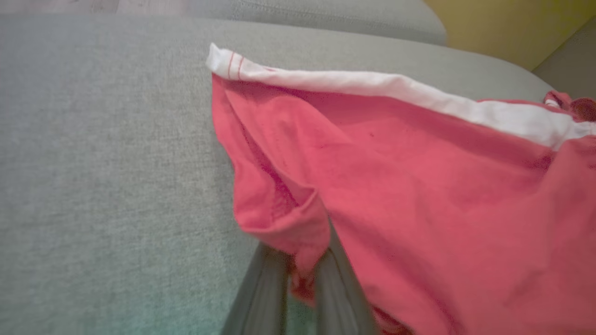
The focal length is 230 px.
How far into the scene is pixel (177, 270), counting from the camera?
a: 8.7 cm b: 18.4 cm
a
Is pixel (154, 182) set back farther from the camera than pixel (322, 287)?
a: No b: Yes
b
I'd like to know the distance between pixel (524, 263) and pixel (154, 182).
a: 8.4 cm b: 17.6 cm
b
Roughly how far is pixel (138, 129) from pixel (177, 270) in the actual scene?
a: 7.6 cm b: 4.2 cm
a
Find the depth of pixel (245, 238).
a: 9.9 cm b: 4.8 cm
a
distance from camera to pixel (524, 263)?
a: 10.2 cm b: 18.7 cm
a
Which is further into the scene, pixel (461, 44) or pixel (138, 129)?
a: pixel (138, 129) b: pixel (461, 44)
b
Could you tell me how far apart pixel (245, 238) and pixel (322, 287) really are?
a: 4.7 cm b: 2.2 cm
a
